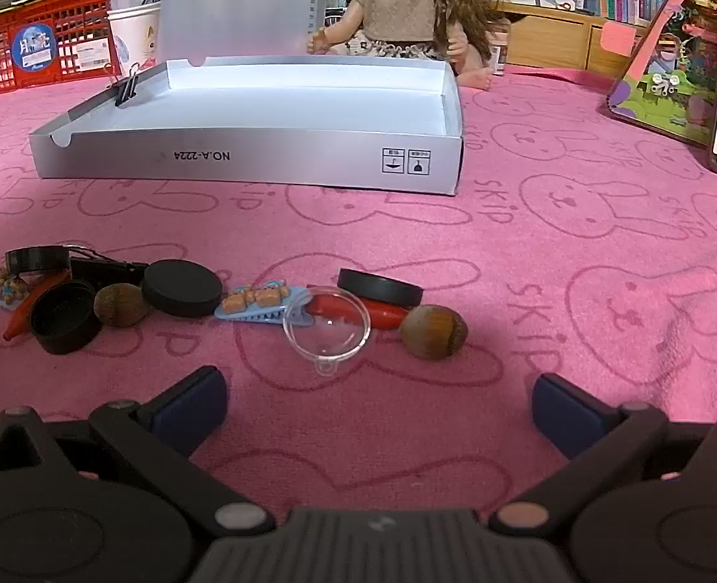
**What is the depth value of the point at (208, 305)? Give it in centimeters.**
Looks like 19 centimeters.

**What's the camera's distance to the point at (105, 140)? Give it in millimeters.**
Its depth is about 274 millimeters.

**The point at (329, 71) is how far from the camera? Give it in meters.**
Looks like 0.45 meters.

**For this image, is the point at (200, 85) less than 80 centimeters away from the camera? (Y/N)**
Y.

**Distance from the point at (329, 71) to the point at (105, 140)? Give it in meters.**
I'd say 0.25 meters.

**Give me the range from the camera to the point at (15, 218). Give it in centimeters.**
About 26 centimeters.

